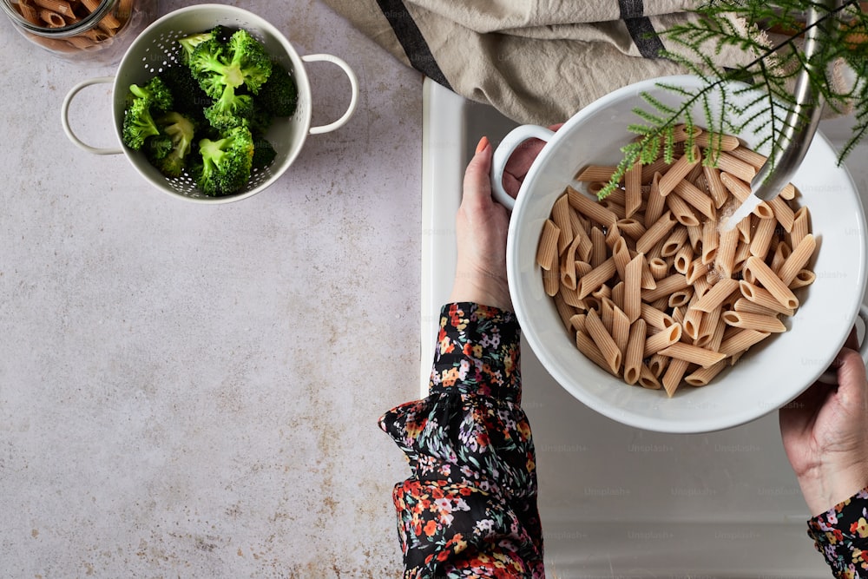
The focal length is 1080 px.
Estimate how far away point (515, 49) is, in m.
0.95
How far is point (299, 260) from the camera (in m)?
1.00
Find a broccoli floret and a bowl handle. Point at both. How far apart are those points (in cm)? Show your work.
Broccoli floret: at (230, 64), depth ~ 91.2 cm
Bowl handle: at (508, 153), depth ~ 89.9 cm
Difference across the image ~ 24.6 cm
Depth difference = 91.2 - 89.9 = 1.3 cm
Straight-line distance = sqrt(difference across the image**2 + depth difference**2) = sqrt(24.6**2 + 1.3**2) = 24.6 cm
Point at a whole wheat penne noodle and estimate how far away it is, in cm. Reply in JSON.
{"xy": [634, 287], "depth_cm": 87.6}
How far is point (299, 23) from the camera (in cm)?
100.1
